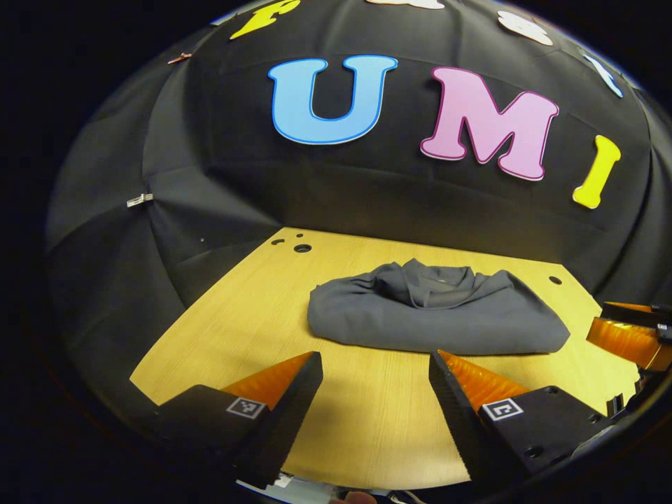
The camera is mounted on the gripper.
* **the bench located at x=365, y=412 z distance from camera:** 22 cm
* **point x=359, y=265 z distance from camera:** 58 cm
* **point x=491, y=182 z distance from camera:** 46 cm
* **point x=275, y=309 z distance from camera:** 42 cm
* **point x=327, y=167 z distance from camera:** 58 cm
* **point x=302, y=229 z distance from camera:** 77 cm
